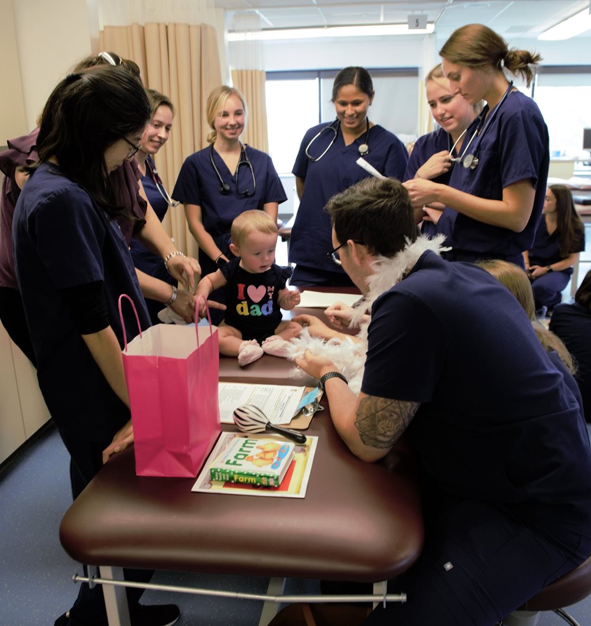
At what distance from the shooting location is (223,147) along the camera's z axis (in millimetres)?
2793

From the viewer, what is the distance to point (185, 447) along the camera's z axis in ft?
3.44

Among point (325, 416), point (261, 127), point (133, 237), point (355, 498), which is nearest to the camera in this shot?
point (355, 498)

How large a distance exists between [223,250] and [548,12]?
6396 mm

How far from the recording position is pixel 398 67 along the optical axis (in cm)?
909

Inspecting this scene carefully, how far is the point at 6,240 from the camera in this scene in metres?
1.68

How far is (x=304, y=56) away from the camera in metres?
9.10

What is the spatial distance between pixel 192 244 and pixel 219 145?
105cm

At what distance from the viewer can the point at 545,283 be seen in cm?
452

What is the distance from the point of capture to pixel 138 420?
3.40ft

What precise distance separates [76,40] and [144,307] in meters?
1.94

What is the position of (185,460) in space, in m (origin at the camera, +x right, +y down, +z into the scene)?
(-0.21, 0.29, 1.07)

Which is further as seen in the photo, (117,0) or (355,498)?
(117,0)

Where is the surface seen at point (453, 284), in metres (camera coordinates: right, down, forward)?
(0.32, -0.06, 1.11)

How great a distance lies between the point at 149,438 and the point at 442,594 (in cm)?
63

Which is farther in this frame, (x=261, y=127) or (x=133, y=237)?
(x=261, y=127)

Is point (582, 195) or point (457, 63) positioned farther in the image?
point (582, 195)

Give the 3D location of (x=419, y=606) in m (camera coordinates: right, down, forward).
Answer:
(0.23, 0.55, 1.03)

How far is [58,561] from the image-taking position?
195cm

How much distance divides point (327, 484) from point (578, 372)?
2.35 m

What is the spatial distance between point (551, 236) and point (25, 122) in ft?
13.2

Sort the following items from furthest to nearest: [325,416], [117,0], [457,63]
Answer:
[117,0] → [457,63] → [325,416]

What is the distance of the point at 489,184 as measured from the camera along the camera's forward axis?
1.88 meters
